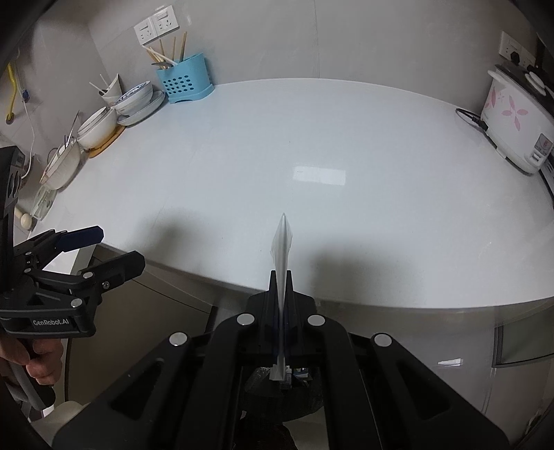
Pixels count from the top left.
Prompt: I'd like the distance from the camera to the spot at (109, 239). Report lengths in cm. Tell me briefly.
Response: Along the camera's viewing axis, the spot at (109, 239) is 27.9 centimeters out.

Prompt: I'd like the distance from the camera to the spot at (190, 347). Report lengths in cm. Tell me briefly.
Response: Along the camera's viewing axis, the spot at (190, 347) is 6.3 centimeters out.

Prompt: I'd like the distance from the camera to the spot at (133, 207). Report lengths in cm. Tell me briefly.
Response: Along the camera's viewing axis, the spot at (133, 207) is 30.7 centimeters out.

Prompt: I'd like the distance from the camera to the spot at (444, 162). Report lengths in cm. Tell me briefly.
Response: Along the camera's viewing axis, the spot at (444, 162) is 28.1 centimeters out.

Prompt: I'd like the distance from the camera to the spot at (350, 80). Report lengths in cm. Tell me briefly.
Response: Along the camera's viewing axis, the spot at (350, 80) is 45.8 centimeters out.

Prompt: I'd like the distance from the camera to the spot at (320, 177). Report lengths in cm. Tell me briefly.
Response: Along the camera's viewing axis, the spot at (320, 177) is 28.4 centimeters out.

